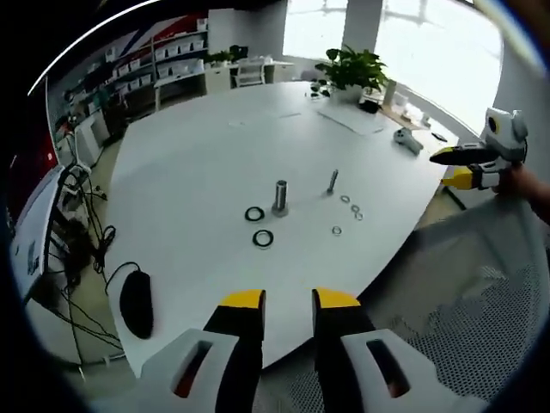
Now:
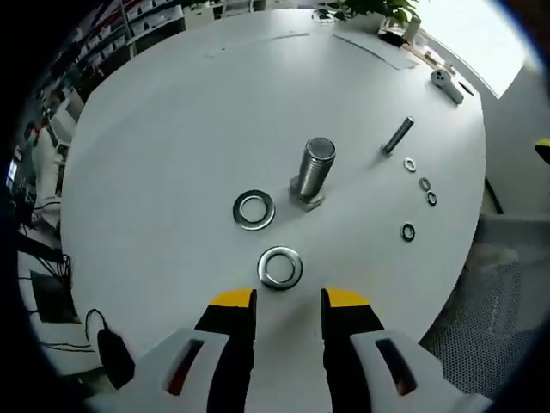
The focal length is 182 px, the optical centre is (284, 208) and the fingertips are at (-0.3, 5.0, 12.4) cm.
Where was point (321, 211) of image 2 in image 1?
[286, 217]
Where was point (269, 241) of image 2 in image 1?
[259, 227]
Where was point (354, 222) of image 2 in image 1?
[303, 223]
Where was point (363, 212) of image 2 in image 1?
[309, 219]
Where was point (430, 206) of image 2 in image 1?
[357, 220]
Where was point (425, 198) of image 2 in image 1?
[354, 215]
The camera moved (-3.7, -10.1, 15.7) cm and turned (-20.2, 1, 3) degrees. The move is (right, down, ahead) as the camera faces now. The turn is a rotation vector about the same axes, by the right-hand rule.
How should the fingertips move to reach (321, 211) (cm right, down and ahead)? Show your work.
Same point in image 1: (286, 217)
Lens distortion: small
With the camera's turn undone = (286, 217) rotated by (20.2, -1, -3) degrees = (282, 151)
Parallax in y = 151 - 211 = -60 px
Pixels from centre = 151 - 208 = -57 px
Depth = (focal length * move down - pixels from centre * move ahead) / parallax = (182 * (-10.1) - (-57) * 15.7) / (-60) = (-1838.2 - (-894.9)) / (-60) = -943.3 / (-60) = 15.7 cm
Right of the camera = (x - centre x) * depth / focal length = (321 - 284) * 15.7 / 182 = 3.2 cm
Down from the camera = (y - centre y) * depth / focal length = (211 - 208) * 15.7 / 182 = 0.3 cm
From the fingertips = (right, down, depth) - fingertips = (3.2, 0.3, 15.7) - (-0.3, 5.0, 12.4) = (3.5, -4.7, 3.3) cm
Would the fingertips close on that exact spot? no
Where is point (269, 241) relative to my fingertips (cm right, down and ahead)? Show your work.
Same point in image 1: (259, 227)
Lens distortion: small
With the camera's turn undone = (259, 227) rotated by (20.2, -1, -3) degrees = (254, 163)
Parallax in y = 163 - 241 = -78 px
Pixels from centre = 163 - 208 = -45 px
Depth = (focal length * move down - pixels from centre * move ahead) / parallax = (182 * (-10.1) - (-45) * 15.7) / (-78) = (-1838.2 - (-706.5)) / (-78) = -1131.7 / (-78) = 14.5 cm
Right of the camera = (x - centre x) * depth / focal length = (269 - 284) * 14.5 / 182 = -1.2 cm
Down from the camera = (y - centre y) * depth / focal length = (241 - 208) * 14.5 / 182 = 2.6 cm
From the fingertips = (right, down, depth) - fingertips = (-1.2, 2.6, 14.5) - (-0.3, 5.0, 12.4) = (-0.9, -2.4, 2.1) cm
Would the fingertips close on that exact spot? no
